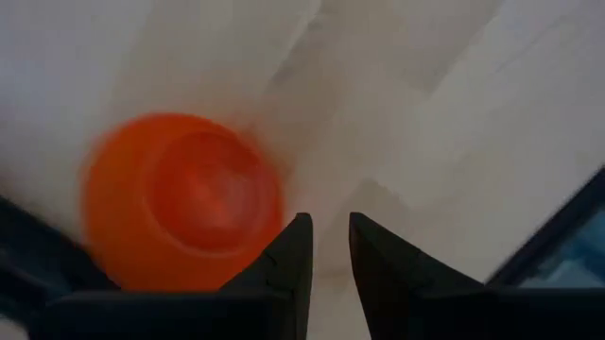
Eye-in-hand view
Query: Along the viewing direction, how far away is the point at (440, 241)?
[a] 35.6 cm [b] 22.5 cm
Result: [b] 22.5 cm
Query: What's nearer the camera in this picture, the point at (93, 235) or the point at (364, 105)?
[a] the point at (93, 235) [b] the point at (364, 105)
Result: [b] the point at (364, 105)
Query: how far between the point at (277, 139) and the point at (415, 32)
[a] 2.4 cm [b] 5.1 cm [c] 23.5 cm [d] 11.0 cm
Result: [d] 11.0 cm
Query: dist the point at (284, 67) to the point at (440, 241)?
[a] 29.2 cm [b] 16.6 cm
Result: [b] 16.6 cm
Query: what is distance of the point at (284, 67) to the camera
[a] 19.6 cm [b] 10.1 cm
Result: [a] 19.6 cm
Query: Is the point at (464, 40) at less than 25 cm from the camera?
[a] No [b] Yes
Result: [b] Yes
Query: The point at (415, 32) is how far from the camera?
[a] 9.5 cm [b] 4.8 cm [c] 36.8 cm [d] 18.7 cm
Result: [d] 18.7 cm
